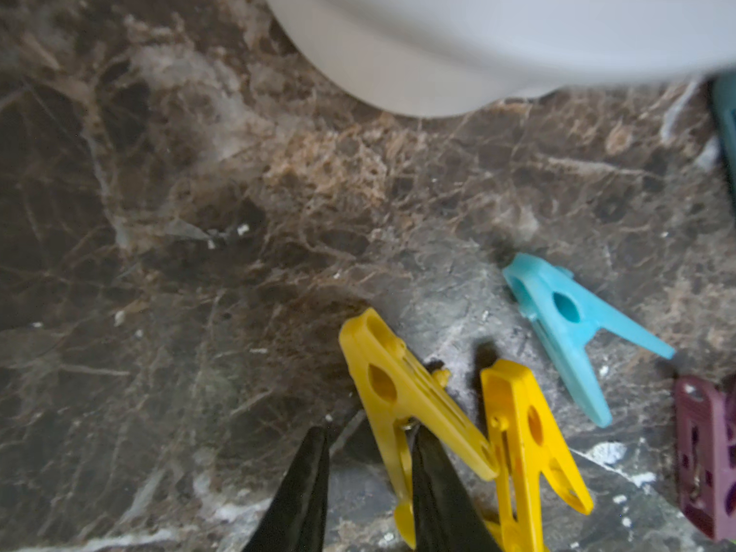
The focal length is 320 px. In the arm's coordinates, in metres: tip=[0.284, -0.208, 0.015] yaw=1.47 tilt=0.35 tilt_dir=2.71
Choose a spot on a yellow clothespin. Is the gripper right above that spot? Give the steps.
Yellow clothespin: at (400, 394)
Spot straight below the gripper: (367, 434)
Error right in the picture ~ 0.007 m
Error up in the picture ~ 0.020 m
Picture right, in the arm's axes = (cos(yaw), sin(yaw)) = (cos(1.47), sin(1.47)) = (0.101, 0.995)
Picture up, in the arm's axes = (-sin(yaw), cos(yaw)) = (-0.995, 0.101)
Move = error right * picture right + error up * picture up = 0.007 * (0.101, 0.995) + 0.020 * (-0.995, 0.101) = (-0.019, 0.009) m
Target = tip + move = (0.284, -0.208) + (-0.019, 0.009) = (0.265, -0.199) m
Distance to move = sqrt((-0.019)**2 + 0.009**2) = 0.021 m
Lined up (within 0.02 m)? 0.021 >= 0.02, so no
